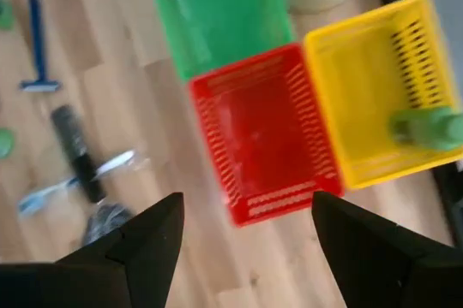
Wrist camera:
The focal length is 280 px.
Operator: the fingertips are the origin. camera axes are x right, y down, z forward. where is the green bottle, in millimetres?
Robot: (164, -40, 121)
